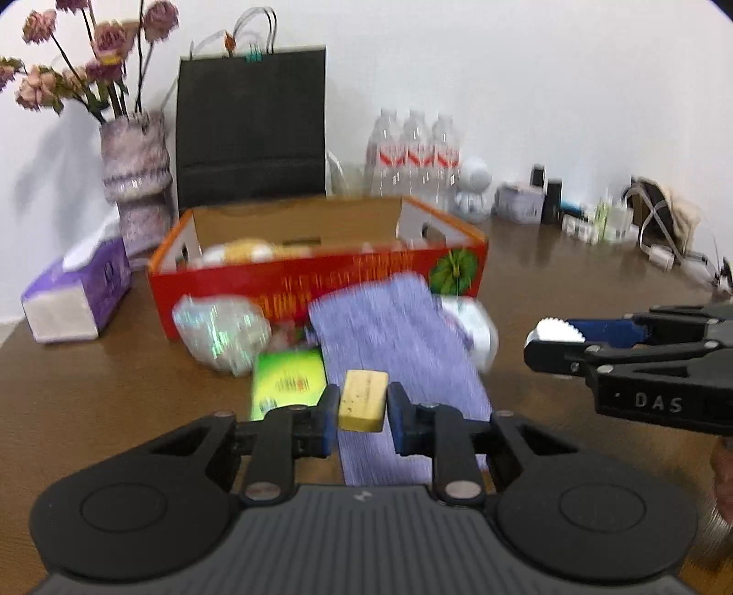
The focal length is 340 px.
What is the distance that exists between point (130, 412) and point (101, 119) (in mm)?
509

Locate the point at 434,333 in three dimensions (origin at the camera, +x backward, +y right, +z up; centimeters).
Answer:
(-22.5, 4.7, -1.7)

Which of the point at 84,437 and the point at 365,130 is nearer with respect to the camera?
the point at 84,437

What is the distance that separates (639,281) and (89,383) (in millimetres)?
780

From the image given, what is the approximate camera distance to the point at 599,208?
64.6 centimetres

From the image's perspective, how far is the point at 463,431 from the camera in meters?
0.086

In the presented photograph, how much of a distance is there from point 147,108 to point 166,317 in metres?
0.512

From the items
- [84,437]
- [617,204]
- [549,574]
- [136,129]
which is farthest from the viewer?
[617,204]

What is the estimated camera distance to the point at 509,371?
26.5cm

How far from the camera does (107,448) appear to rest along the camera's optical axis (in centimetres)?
17.1

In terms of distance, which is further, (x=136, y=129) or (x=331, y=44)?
(x=331, y=44)

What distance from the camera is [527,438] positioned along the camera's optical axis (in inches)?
3.25

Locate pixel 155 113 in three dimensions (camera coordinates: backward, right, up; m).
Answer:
(-0.431, -0.353, 0.329)

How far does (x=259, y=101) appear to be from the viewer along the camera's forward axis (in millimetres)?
467

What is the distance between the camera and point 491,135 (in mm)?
708

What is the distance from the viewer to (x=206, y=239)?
0.460 metres

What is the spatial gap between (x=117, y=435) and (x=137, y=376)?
6.6 cm

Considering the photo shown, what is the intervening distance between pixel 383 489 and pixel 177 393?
0.223m

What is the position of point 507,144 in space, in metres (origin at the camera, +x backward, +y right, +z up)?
(-0.729, 0.356, 0.404)

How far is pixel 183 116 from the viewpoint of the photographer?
0.435 meters

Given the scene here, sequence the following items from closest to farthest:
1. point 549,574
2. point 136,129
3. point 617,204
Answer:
point 549,574 → point 136,129 → point 617,204

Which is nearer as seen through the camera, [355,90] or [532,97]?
[355,90]

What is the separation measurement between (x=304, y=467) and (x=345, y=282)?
0.562 ft
